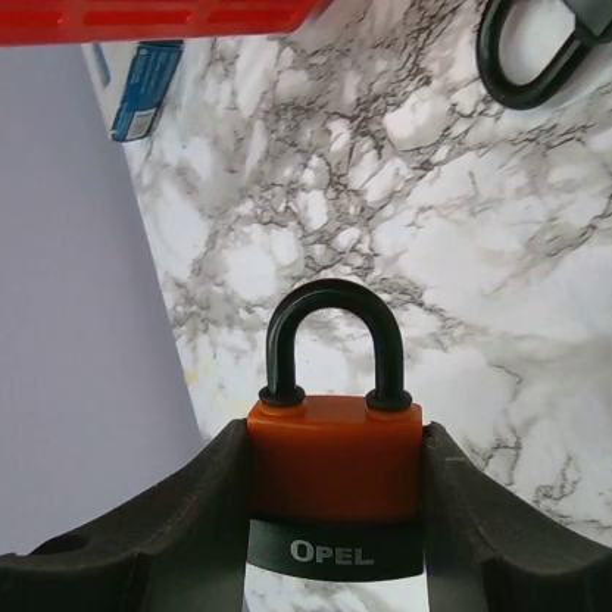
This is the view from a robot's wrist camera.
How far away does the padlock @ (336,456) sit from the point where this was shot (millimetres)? ~132 millimetres.
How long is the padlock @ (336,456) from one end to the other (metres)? ~0.070 metres.
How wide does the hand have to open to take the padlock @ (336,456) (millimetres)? ~39 millimetres.
